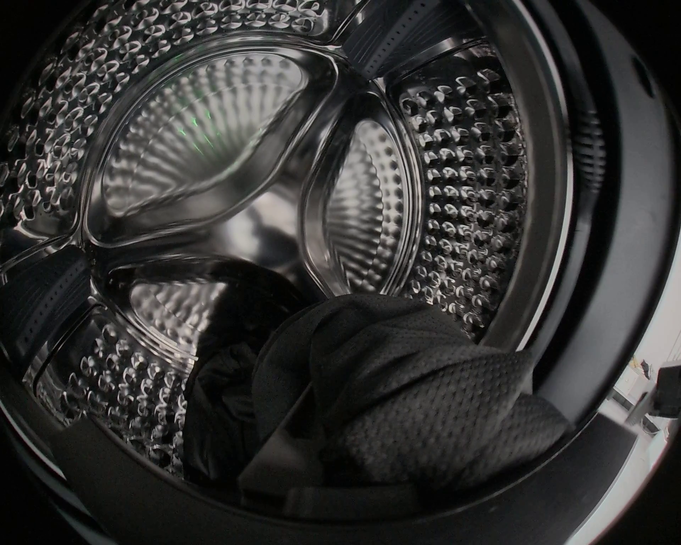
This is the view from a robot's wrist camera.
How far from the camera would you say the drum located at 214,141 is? 0.14 m
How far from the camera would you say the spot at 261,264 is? 0.19 m
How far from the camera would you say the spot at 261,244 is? 0.19 m
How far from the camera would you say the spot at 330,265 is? 0.25 m
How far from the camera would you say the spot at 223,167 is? 0.15 m
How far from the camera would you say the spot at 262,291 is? 0.23 m
